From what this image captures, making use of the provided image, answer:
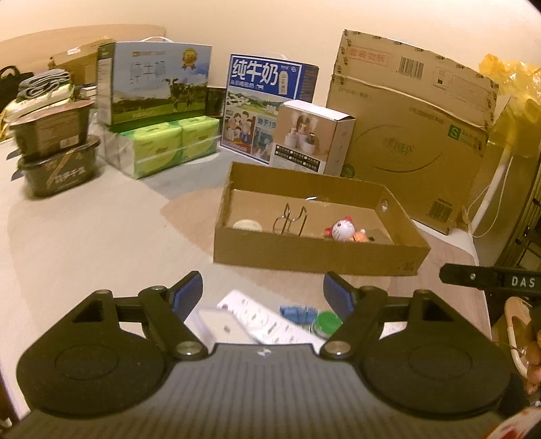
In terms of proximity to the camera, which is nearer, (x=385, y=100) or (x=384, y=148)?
(x=385, y=100)

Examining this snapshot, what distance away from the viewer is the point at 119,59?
1.195ft

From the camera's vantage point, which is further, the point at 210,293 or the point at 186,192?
the point at 186,192

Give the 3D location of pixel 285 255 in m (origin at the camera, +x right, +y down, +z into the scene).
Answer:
(0.020, 0.048, 0.336)

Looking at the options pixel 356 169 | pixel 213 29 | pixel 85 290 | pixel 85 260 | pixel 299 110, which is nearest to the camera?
pixel 85 290

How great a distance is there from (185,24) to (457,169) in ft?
5.843

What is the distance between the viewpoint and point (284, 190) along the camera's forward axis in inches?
20.54

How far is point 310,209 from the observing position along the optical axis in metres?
0.508

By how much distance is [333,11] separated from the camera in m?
0.858

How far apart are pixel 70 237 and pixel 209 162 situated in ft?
1.280

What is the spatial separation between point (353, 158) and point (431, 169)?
0.646 ft

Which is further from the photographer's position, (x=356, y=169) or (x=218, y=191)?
(x=356, y=169)

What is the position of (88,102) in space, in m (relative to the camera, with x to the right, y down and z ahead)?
(-0.387, -0.249, 0.392)

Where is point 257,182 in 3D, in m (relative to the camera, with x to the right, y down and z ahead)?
(-0.026, -0.076, 0.508)

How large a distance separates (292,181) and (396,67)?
36.2cm

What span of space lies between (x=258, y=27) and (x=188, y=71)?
0.886 metres

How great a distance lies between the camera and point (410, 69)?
1.392 feet

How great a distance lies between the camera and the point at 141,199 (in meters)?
0.435

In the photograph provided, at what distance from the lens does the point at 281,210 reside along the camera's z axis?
48.6 cm

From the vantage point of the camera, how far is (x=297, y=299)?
0.318m

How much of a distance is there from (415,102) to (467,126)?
0.133 metres

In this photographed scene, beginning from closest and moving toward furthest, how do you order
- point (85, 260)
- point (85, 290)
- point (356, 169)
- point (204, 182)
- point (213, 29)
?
point (85, 290)
point (85, 260)
point (204, 182)
point (356, 169)
point (213, 29)

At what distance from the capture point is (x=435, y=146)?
46.3 cm
